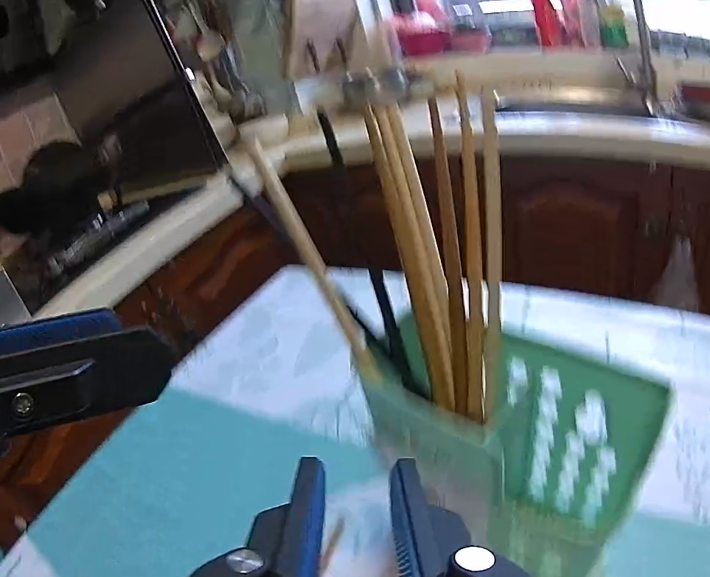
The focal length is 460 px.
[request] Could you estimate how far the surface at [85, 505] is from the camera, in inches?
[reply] 12.3 inches.
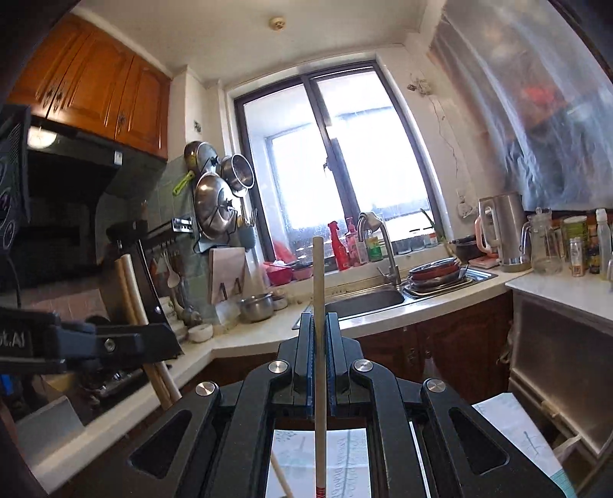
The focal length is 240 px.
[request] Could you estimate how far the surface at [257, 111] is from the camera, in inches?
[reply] 62.2 inches.
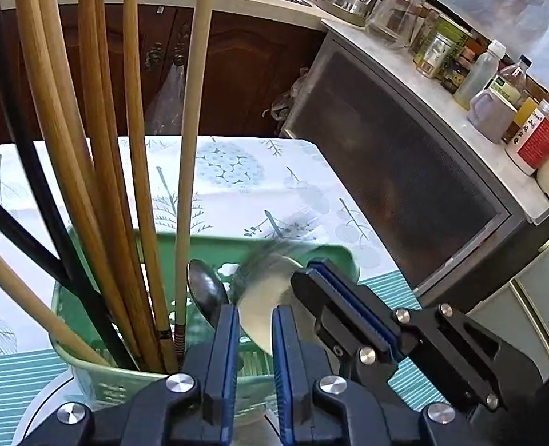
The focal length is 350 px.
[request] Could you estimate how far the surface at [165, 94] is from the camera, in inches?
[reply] 28.8 inches.
